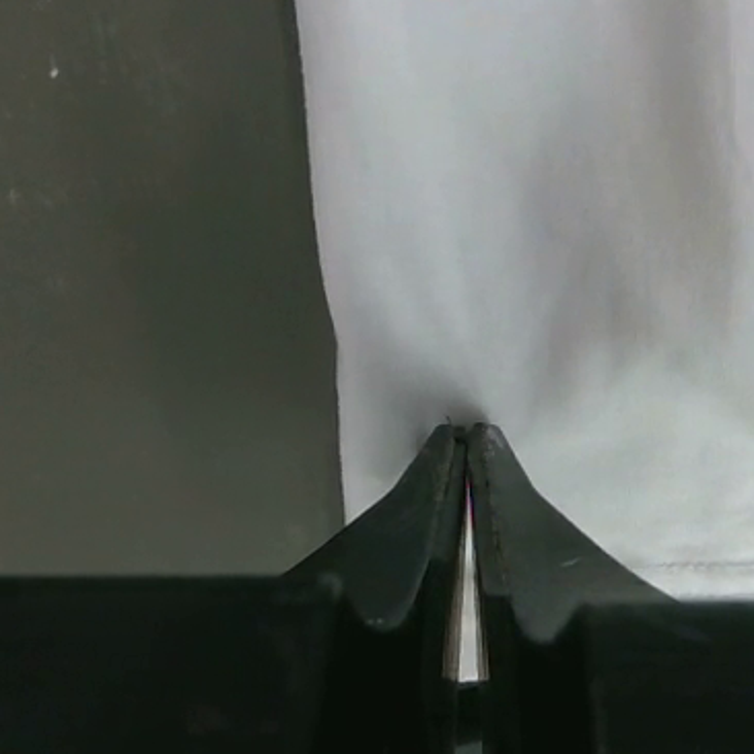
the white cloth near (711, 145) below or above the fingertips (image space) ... Above.
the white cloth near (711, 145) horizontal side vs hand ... Right.
